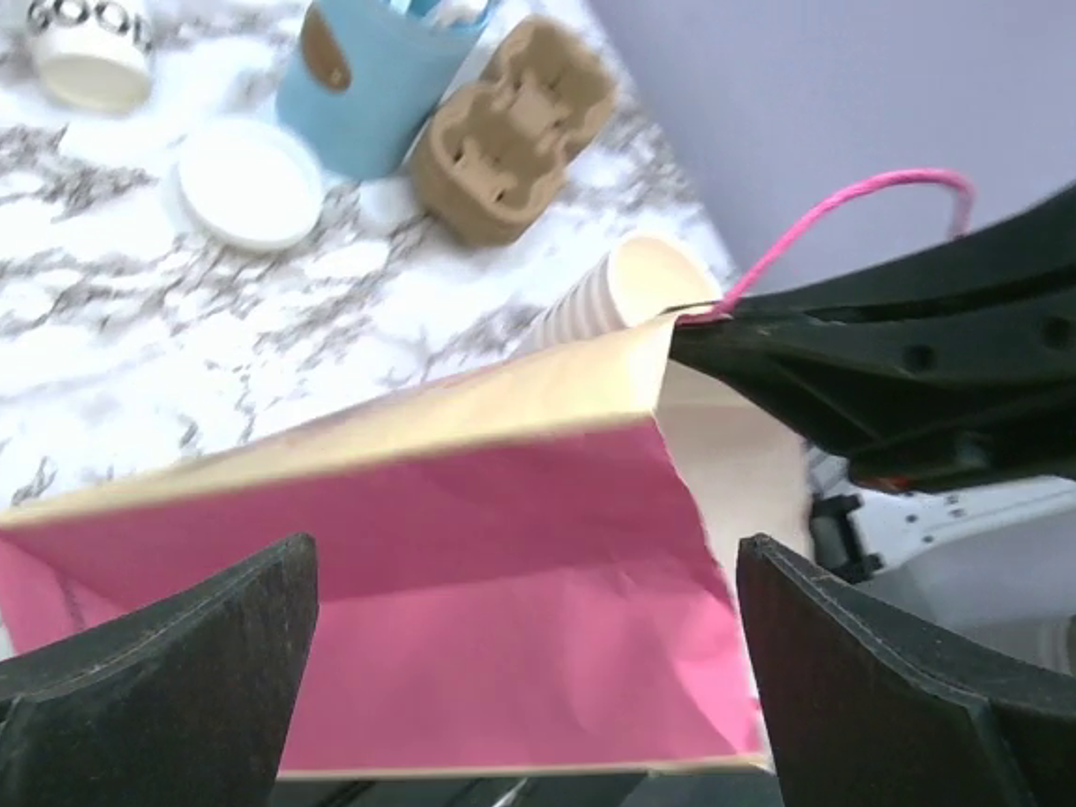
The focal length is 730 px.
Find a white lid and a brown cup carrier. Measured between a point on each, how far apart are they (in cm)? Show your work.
White lid: pixel (249, 178), depth ≈ 50.0 cm
Brown cup carrier: pixel (494, 150), depth ≈ 60.0 cm
Offset in the image plane ≈ 17.1 cm
Depth offset = 60.0 − 50.0 = 10.0 cm
Total distance = √(offset in the image plane² + depth offset²) = √(17.1² + 10.0²) = 19.8 cm
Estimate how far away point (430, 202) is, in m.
0.564
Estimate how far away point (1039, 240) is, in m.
0.179
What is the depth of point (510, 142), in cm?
59.1
